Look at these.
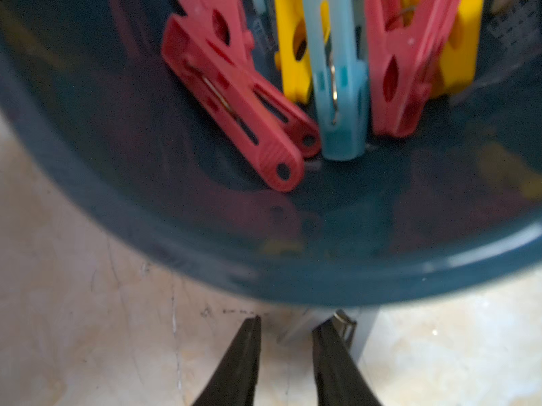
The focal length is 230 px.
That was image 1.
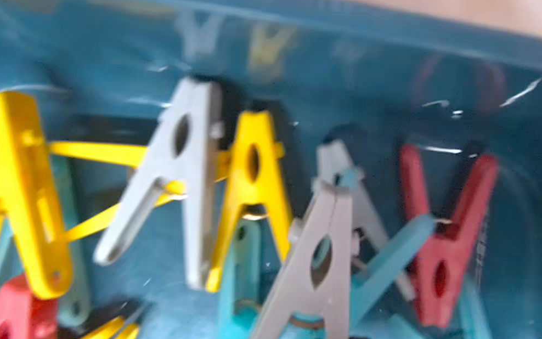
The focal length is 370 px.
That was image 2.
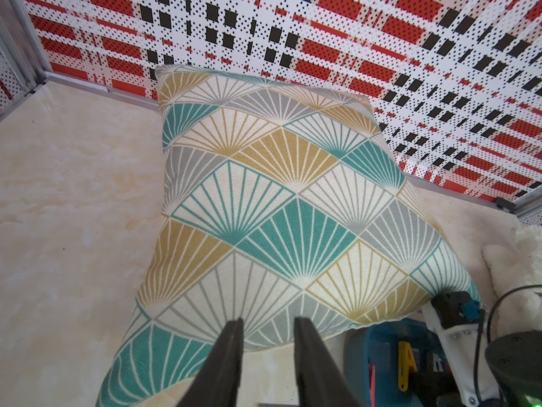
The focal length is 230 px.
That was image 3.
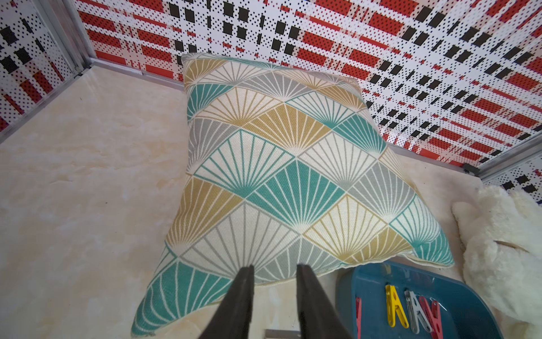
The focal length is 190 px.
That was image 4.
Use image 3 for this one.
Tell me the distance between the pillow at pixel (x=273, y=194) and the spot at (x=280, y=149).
About 5.2 centimeters, straight-line.

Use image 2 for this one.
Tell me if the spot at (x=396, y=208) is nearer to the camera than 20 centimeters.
yep

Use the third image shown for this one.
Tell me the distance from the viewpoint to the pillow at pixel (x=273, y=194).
Around 21.4 centimeters.

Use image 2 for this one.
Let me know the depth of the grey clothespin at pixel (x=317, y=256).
The depth is 9.7 centimeters.

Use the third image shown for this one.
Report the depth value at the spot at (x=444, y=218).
About 53.8 centimeters from the camera.

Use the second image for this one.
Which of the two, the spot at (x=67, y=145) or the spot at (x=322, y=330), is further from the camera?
The spot at (x=67, y=145) is deeper.

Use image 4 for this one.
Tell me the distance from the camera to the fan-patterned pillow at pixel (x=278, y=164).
Roughly 21.6 centimeters from the viewpoint.

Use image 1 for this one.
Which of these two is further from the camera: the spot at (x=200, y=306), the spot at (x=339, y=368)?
The spot at (x=200, y=306) is more distant.

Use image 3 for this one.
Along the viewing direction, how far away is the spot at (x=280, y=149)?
I'd say 23.8 centimeters.

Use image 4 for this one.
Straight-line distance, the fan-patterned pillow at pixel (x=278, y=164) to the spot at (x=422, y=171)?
About 54.7 centimeters apart.

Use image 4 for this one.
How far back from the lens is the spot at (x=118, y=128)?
Roughly 36.8 centimeters from the viewpoint.

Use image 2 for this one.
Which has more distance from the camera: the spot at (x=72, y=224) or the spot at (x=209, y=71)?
It's the spot at (x=72, y=224).

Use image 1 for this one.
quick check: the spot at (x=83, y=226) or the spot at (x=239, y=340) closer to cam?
The spot at (x=239, y=340) is nearer the lens.

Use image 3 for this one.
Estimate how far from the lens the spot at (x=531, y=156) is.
That's 55.3 centimeters.

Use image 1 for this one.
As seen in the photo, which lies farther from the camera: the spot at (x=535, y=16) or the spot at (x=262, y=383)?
That would be the spot at (x=262, y=383).

